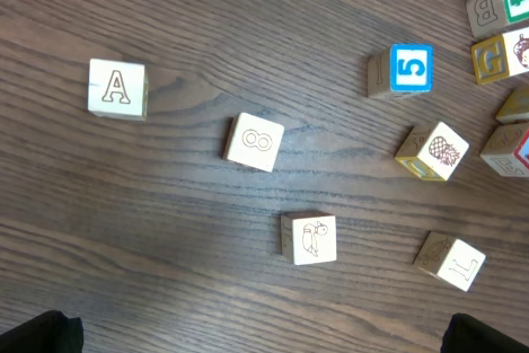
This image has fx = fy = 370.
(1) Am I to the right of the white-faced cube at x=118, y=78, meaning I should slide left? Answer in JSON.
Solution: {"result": true}
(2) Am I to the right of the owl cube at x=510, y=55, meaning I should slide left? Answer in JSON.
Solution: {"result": false}
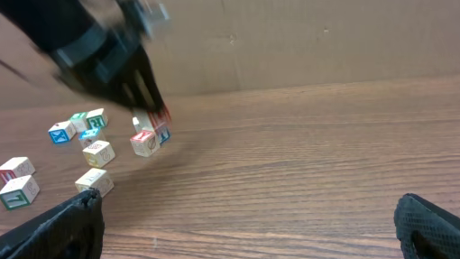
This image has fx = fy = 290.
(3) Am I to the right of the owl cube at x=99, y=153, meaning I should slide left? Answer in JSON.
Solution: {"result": true}
